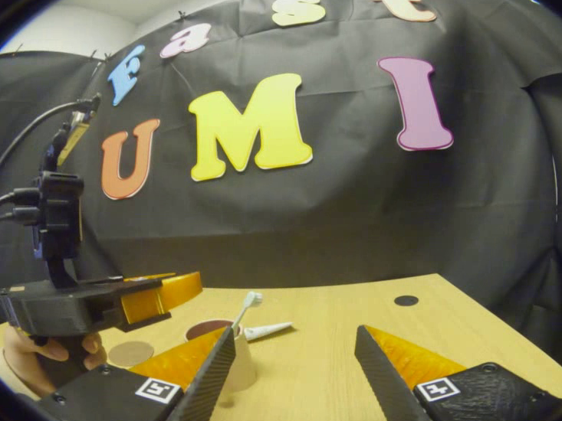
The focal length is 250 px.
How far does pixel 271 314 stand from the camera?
48.9 centimetres

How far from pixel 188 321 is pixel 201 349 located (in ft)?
1.44

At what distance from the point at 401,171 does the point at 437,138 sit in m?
0.14

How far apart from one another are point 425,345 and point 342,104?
24.86 inches

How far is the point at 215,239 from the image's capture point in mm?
665

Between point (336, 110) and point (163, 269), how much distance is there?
74.2 cm

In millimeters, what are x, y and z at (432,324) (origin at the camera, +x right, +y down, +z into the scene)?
(269, 227, 330)

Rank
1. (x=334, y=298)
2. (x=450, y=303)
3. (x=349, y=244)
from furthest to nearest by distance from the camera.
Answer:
(x=349, y=244)
(x=334, y=298)
(x=450, y=303)

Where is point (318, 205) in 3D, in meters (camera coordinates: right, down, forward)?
(0.092, -0.014, 0.593)

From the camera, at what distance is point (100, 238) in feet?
2.46

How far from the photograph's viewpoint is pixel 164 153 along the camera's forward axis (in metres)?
0.71

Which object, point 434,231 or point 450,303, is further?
point 434,231

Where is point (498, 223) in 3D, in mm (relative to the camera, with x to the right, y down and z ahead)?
(576, 28, 458)

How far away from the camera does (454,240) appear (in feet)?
1.71

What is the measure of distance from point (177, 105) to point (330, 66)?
50.4cm

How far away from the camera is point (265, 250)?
2.112 feet

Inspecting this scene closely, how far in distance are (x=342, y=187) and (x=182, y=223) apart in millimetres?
463

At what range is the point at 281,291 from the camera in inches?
24.75

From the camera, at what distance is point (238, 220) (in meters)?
0.65

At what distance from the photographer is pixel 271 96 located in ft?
2.06

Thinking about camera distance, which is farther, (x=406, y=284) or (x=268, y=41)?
(x=268, y=41)

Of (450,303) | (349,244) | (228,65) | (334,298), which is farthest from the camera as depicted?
(228,65)

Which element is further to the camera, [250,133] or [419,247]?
[250,133]
